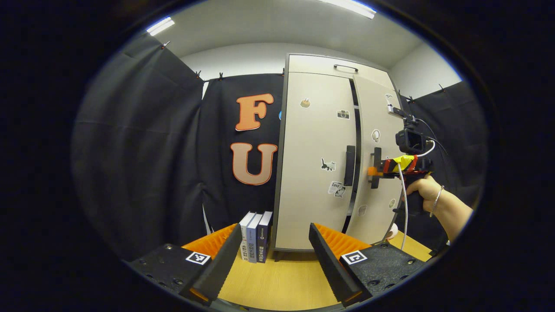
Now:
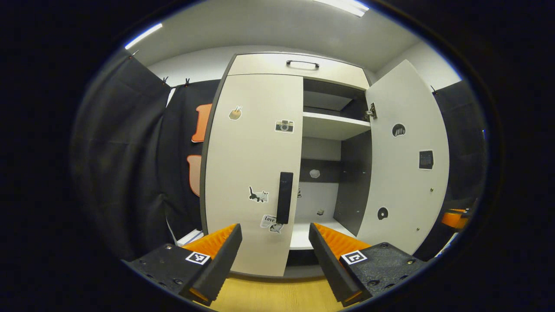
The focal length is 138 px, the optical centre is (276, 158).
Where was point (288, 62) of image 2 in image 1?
[335, 66]
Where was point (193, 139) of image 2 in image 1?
[238, 128]
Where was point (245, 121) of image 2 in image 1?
[314, 109]
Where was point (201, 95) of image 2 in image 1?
[242, 88]
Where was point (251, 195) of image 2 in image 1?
[323, 165]
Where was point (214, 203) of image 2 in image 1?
[291, 175]
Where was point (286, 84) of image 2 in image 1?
[338, 83]
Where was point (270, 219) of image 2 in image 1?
[336, 185]
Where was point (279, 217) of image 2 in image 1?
[346, 182]
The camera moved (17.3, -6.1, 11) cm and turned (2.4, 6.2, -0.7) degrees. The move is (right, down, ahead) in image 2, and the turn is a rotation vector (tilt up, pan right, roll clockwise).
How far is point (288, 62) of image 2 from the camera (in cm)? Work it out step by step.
In image 1: (335, 66)
Lens distortion: too large to triangulate
Estimated depth ≈ 38.2 cm
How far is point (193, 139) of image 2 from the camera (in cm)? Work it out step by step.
In image 1: (238, 128)
Lens distortion: too large to triangulate
Estimated depth ≈ 81.6 cm
